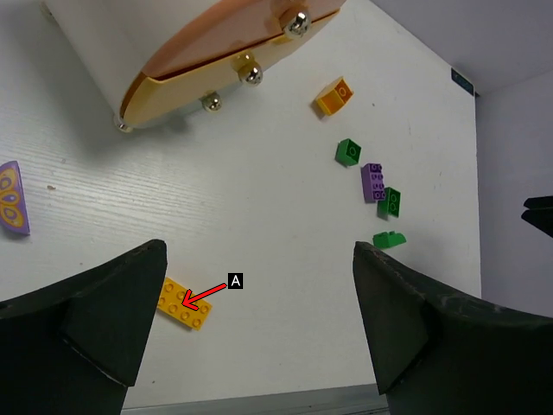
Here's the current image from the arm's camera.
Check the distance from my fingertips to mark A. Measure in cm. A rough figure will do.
25 cm.
